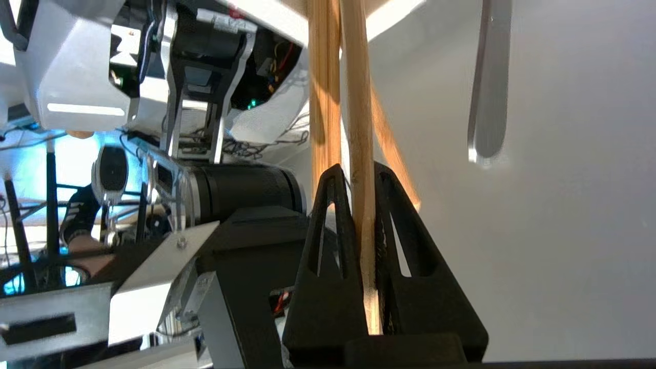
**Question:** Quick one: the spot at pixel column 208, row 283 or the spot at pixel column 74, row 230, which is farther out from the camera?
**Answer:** The spot at pixel column 74, row 230

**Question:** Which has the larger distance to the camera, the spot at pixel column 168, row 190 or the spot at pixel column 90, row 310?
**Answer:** The spot at pixel column 168, row 190

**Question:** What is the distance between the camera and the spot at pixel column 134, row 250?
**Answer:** 33.8 cm

